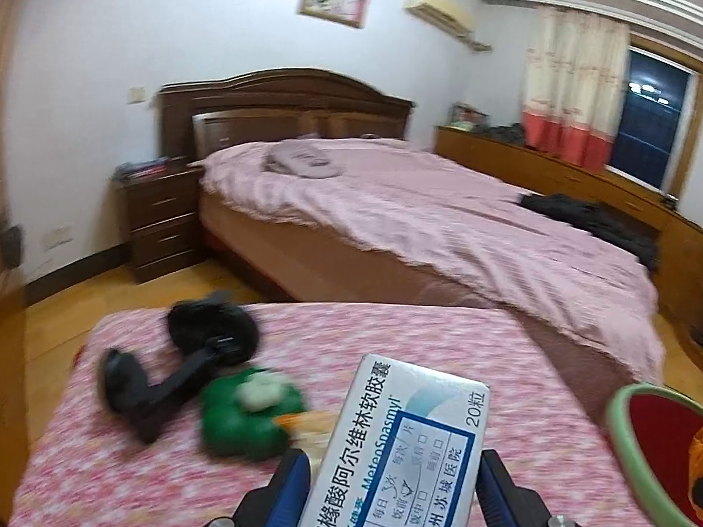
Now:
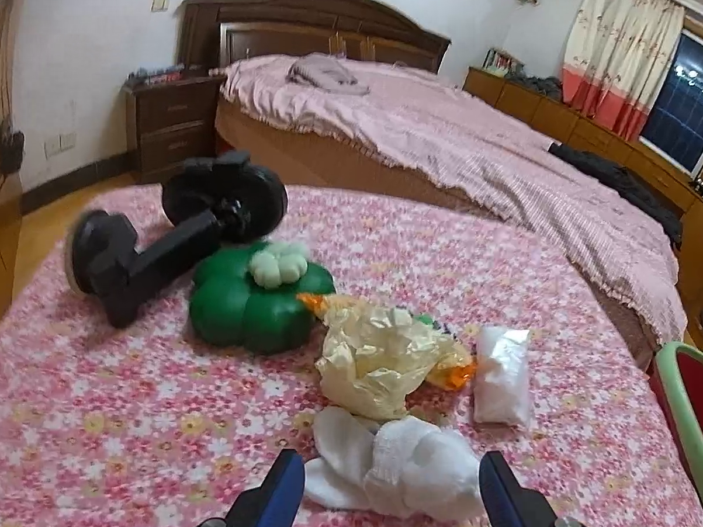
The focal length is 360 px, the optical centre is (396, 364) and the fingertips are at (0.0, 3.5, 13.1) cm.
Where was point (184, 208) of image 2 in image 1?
[183, 343]
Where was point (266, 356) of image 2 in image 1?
[263, 461]
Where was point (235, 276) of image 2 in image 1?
[229, 403]
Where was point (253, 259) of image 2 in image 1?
[240, 390]
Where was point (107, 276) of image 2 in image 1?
[134, 407]
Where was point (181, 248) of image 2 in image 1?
[186, 382]
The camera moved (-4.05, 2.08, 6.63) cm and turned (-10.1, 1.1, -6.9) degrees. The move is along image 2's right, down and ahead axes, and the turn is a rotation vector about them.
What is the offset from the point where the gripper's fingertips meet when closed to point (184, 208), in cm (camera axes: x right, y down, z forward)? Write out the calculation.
Match in image 1: (183, 343)
Lens distortion: too large to triangulate
Depth ≈ 22.7 cm
Right of the camera ≈ -16.6 cm
Down from the camera ≈ -12.2 cm
From the fingertips = (right, down, depth) − fingertips = (-16.6, -12.2, 22.7) − (0.0, 3.5, 13.1) = (-16.6, -15.7, 9.6) cm
Is that point where the fingertips would close? no
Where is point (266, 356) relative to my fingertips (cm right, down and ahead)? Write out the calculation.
Match in image 1: (263, 461)
Lens distortion: too large to triangulate
Depth ≈ 19.9 cm
Right of the camera ≈ -7.5 cm
Down from the camera ≈ -0.5 cm
From the fingertips = (right, down, depth) − fingertips = (-7.5, -0.5, 19.9) − (0.0, 3.5, 13.1) = (-7.5, -4.0, 6.8) cm
Is that point where the fingertips would close? no
